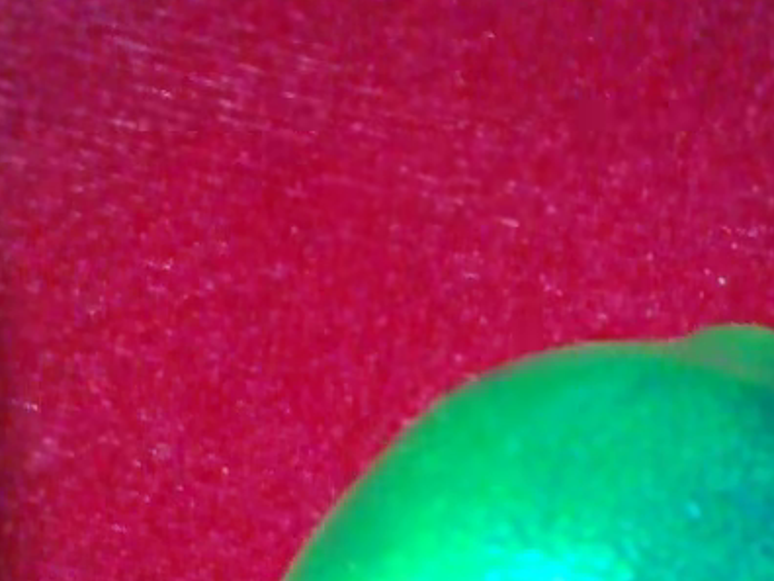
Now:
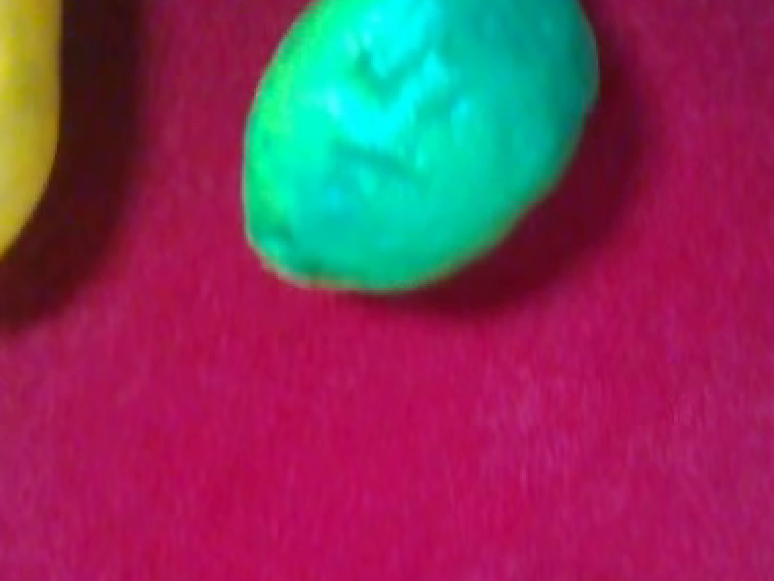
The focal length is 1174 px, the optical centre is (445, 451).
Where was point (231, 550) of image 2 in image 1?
out of view
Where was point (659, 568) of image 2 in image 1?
out of view
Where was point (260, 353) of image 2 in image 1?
out of view
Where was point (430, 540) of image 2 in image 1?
out of view
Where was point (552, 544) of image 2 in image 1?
out of view
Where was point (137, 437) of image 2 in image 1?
out of view
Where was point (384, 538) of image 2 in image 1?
out of view
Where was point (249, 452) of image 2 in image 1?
out of view
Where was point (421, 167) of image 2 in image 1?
out of view
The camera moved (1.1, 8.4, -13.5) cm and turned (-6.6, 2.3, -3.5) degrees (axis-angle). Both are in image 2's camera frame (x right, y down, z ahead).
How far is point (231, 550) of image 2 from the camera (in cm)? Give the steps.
Same point in image 1: out of view, so can't triangulate
Depth ≈ 29.8 cm
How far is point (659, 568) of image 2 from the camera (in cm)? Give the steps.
Same point in image 1: out of view, so can't triangulate
Depth ≈ 30.5 cm
